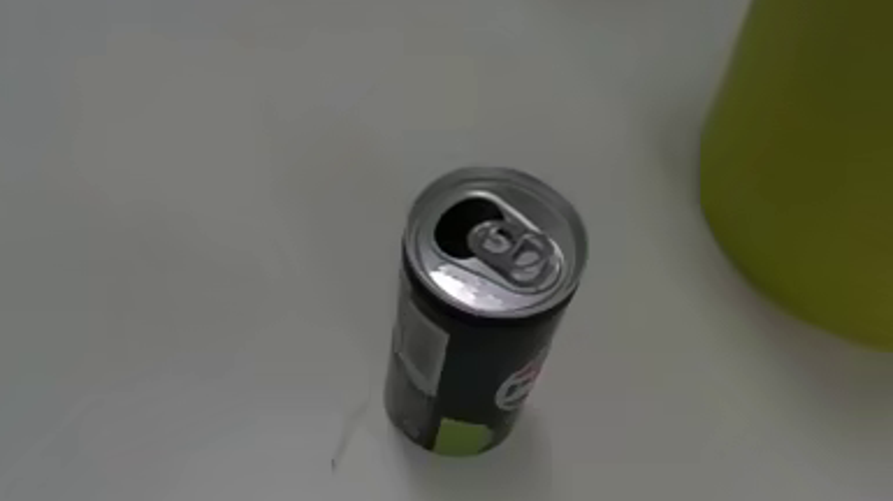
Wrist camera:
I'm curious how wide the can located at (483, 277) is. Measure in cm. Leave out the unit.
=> 4.5
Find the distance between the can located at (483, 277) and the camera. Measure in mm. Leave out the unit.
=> 253
